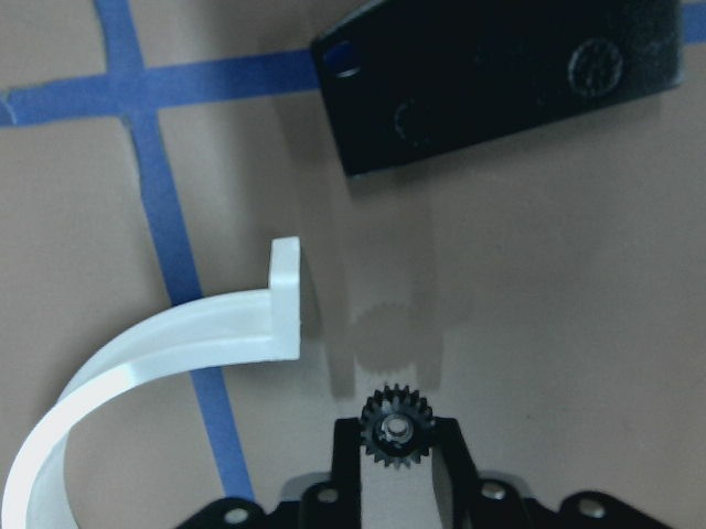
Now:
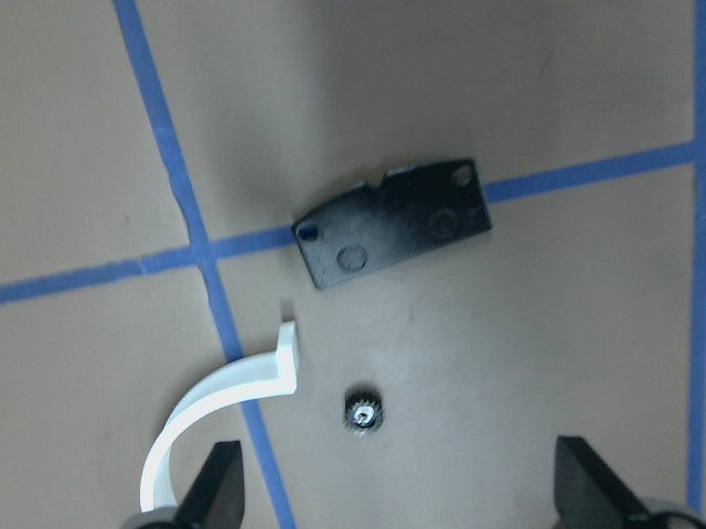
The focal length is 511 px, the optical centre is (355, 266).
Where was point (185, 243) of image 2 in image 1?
[99, 70]
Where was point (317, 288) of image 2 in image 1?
[347, 174]
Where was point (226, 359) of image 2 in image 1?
[171, 300]
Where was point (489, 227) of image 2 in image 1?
[673, 84]
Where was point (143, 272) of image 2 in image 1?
[14, 123]
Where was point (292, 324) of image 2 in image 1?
[296, 243]
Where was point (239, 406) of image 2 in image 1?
[191, 376]
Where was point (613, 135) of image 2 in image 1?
out of view
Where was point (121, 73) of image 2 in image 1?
out of view
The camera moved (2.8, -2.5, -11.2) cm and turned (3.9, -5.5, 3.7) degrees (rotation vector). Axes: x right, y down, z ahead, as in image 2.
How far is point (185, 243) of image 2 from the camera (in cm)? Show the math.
In image 1: (99, 70)
Lens distortion: small
Corrected for the turn = (99, 70) rotated by (-3.9, 5.5, -3.7) degrees = (152, 130)
Shift in y = 130 - 243 = -113 px
Pixels from centre = 130 - 266 = -136 px
Depth = (focal length · move down - pixels from centre · move ahead) / shift = (511 · (-2.5) - (-136) · (-11.2)) / (-113) = (-1277.5 - 1523.2) / (-113) = -2800.7 / (-113) = 24.8 cm
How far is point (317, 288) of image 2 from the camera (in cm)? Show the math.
In image 1: (347, 174)
Lens distortion: small
Corrected for the turn = (347, 174) rotated by (-3.9, 5.5, -3.7) degrees = (391, 208)
Shift in y = 208 - 288 = -80 px
Pixels from centre = 208 - 266 = -58 px
Depth = (focal length · move down - pixels from centre · move ahead) / shift = (511 · (-2.5) - (-58) · (-11.2)) / (-80) = (-1277.5 - 649.6) / (-80) = -1927.1 / (-80) = 24.1 cm
